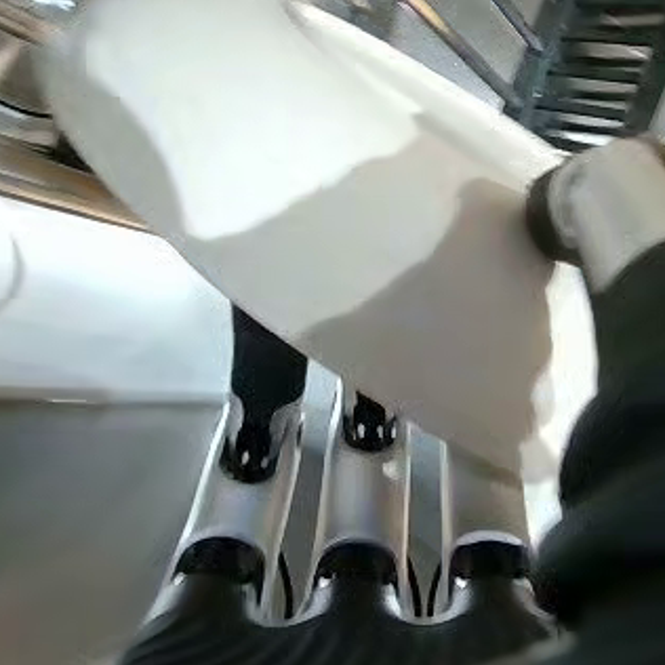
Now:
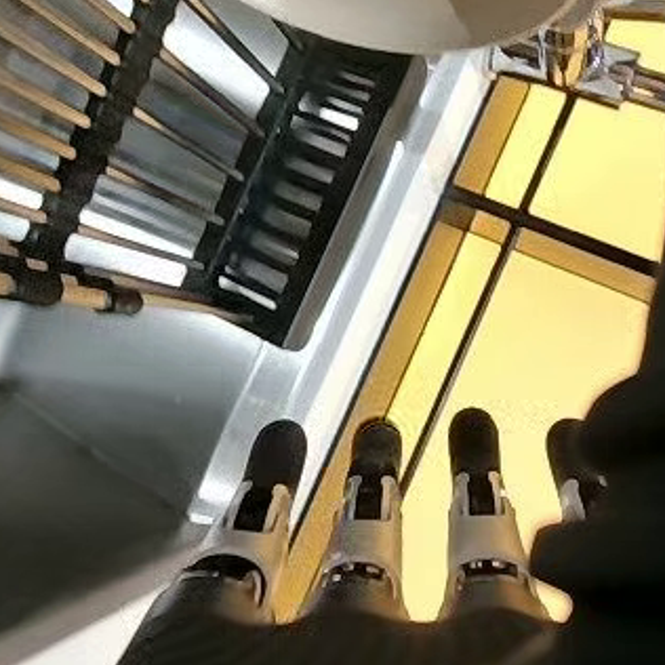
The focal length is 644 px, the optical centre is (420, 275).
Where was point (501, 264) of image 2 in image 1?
out of view
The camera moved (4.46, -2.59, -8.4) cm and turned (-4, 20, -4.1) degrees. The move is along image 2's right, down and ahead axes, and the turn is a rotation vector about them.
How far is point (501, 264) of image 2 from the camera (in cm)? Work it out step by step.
Match in image 1: out of view, so can't triangulate
Estimated depth ≈ 55.2 cm
